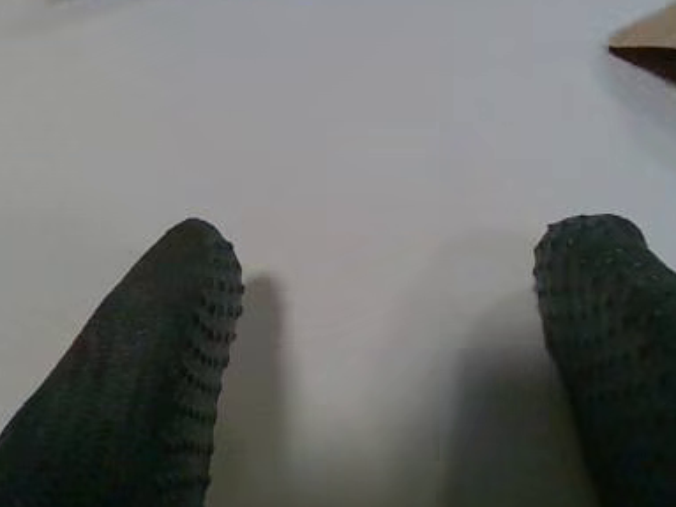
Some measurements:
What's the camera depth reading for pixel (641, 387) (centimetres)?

7.4

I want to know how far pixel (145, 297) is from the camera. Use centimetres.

8.4

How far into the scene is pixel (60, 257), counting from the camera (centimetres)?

13.6

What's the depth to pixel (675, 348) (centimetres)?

7.0

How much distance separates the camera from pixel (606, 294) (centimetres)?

8.4

